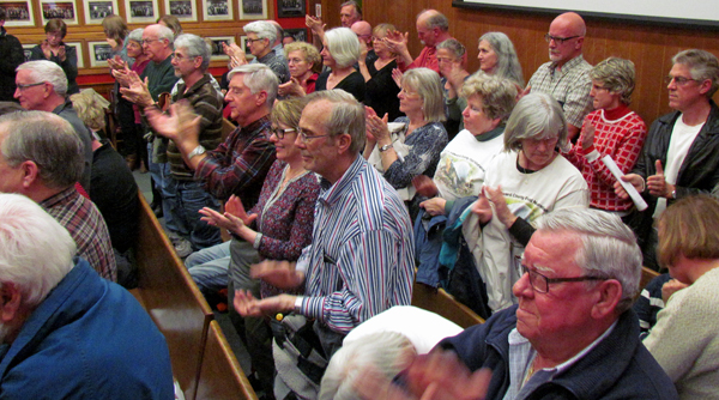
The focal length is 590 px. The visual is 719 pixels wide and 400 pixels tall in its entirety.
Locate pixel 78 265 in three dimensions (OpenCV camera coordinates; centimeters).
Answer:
(-77, 18, 160)

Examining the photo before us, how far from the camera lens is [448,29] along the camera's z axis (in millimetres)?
6516

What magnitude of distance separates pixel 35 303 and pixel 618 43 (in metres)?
4.30

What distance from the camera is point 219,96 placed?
438 centimetres

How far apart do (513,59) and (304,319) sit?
3247 millimetres

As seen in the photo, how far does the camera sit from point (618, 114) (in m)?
3.54

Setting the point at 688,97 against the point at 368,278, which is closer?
the point at 368,278

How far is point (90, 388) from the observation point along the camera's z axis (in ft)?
4.81

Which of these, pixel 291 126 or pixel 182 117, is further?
pixel 182 117

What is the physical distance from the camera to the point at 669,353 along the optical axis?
5.36 feet

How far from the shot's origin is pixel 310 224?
8.27 ft

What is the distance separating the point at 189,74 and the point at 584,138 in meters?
2.97

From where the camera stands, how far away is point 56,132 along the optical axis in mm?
2205

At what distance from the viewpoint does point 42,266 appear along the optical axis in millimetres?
1506

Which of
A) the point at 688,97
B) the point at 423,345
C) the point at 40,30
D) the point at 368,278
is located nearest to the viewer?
the point at 423,345

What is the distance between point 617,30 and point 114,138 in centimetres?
612

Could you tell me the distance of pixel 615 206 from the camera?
3371mm

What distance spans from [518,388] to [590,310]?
9.9 inches

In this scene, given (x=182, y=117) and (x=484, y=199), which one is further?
(x=182, y=117)

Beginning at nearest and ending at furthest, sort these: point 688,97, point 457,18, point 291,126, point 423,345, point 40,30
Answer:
point 423,345 < point 291,126 < point 688,97 < point 457,18 < point 40,30

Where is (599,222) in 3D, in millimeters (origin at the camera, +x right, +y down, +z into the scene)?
(533, 49, 1300)

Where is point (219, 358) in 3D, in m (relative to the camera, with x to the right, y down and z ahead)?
(-0.54, 0.61, 2.27)

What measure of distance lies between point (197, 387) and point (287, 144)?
3.76 feet
